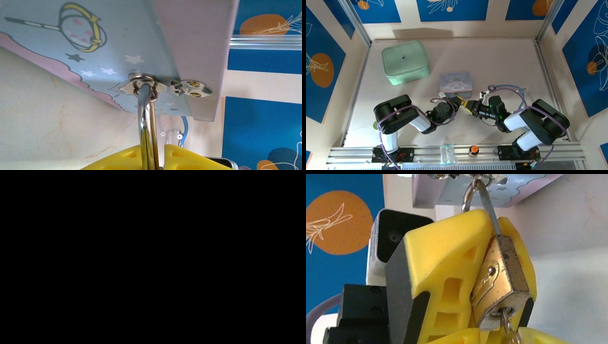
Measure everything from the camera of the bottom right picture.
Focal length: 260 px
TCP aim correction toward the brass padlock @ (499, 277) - right: 0.0 inches / up: 0.9 inches
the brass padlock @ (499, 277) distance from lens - 3.5 inches
